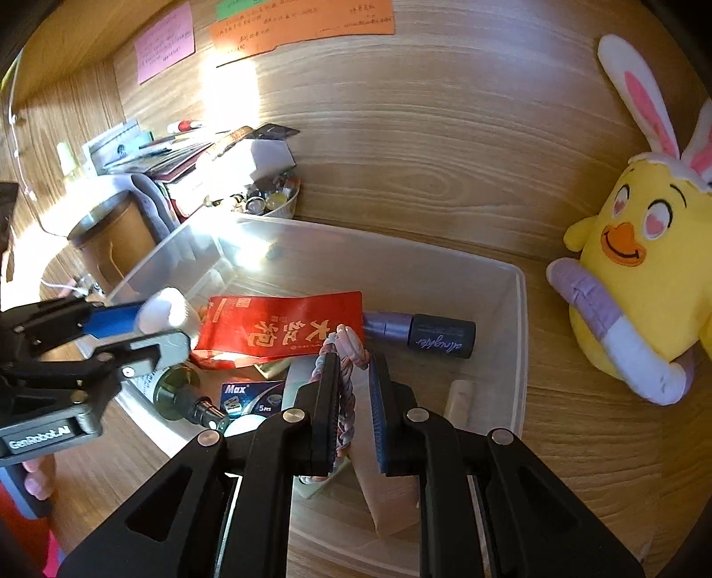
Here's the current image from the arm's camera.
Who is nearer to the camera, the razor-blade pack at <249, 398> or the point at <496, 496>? the point at <496, 496>
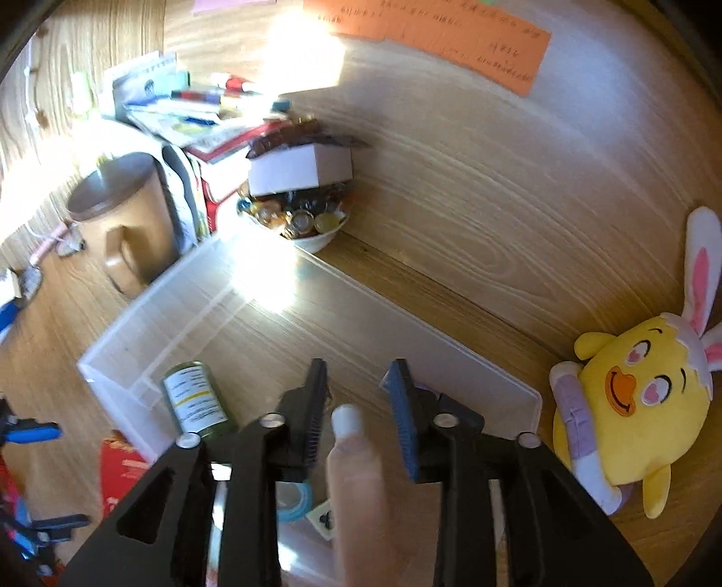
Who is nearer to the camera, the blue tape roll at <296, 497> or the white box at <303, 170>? the blue tape roll
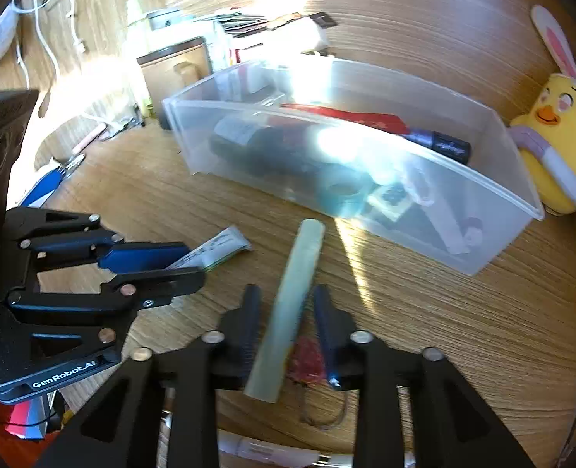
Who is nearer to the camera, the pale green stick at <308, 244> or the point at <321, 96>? the pale green stick at <308, 244>
